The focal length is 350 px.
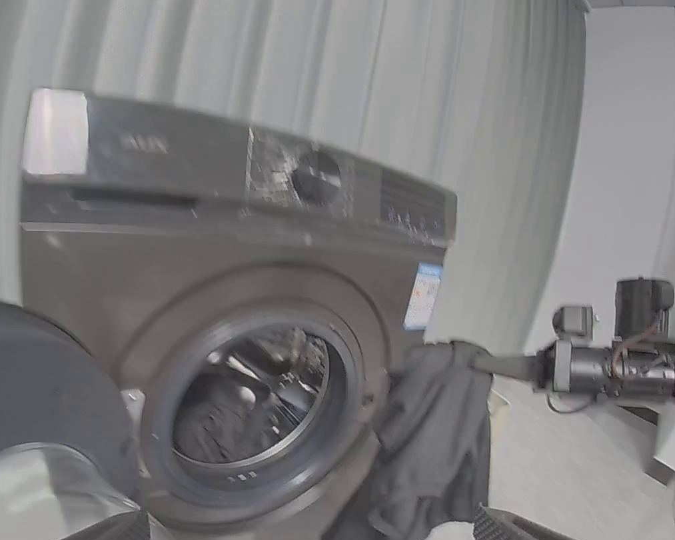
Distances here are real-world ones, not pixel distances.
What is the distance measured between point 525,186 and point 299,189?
1889mm

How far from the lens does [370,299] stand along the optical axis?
51.9 centimetres

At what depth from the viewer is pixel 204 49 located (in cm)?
79.3

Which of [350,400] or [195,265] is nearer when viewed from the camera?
[195,265]

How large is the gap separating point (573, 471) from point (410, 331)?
1355 millimetres

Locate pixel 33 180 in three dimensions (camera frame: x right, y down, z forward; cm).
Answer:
(-25.5, -9.0, 23.4)

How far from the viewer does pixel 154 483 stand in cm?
36.5

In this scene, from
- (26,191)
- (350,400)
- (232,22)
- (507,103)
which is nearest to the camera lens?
(26,191)

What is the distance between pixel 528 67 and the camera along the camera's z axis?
1.681 meters

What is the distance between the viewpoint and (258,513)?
0.479 metres

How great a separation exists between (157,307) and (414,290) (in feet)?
1.299

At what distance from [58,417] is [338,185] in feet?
1.188

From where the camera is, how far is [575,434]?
158.1 centimetres

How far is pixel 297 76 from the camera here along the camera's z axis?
922 millimetres

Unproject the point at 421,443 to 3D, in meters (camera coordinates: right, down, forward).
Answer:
(0.088, 0.171, 0.315)

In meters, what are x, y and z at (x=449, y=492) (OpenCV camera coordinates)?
(0.129, 0.237, 0.322)

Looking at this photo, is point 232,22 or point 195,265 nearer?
point 195,265

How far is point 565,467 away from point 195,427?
5.176 ft

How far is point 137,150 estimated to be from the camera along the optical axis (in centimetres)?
29.0

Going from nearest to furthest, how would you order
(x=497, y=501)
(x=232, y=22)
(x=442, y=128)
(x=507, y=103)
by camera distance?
(x=232, y=22) → (x=497, y=501) → (x=442, y=128) → (x=507, y=103)

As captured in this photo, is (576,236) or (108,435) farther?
(576,236)

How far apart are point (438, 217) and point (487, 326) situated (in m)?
1.648

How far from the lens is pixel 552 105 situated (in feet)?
6.319
